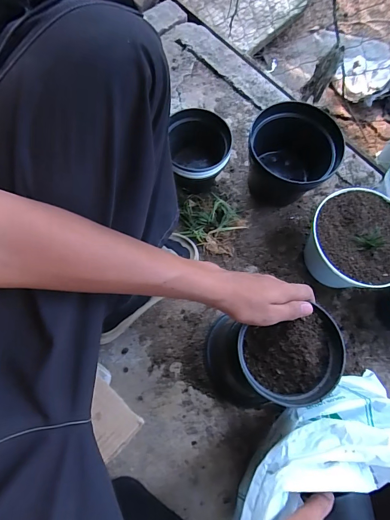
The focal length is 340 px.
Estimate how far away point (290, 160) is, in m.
0.608
